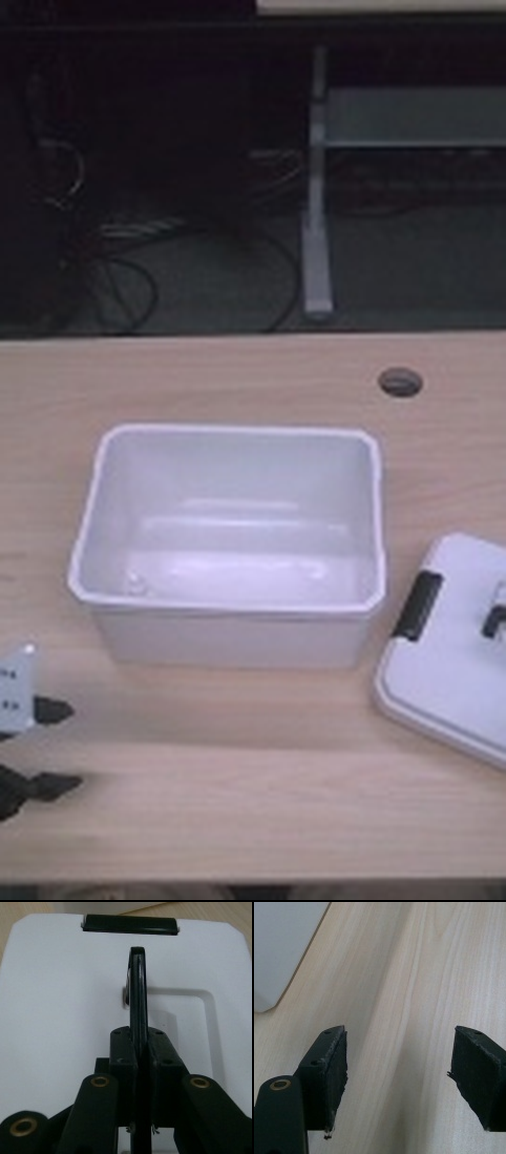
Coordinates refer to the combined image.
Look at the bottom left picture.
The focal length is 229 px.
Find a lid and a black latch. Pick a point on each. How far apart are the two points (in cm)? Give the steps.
Lid: at (47, 1023), depth ≈ 11.8 cm
Black latch: at (130, 924), depth ≈ 14.9 cm
Gap in the image plane ≈ 7.9 cm
Depth gap = 14.9 - 11.8 = 3.1 cm
Straight-line distance = √(gap in the image plane² + depth gap²) = √(7.9² + 3.1²) = 8.5 cm
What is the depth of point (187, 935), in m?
0.157
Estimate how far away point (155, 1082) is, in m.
0.073
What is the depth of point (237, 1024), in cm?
12.6
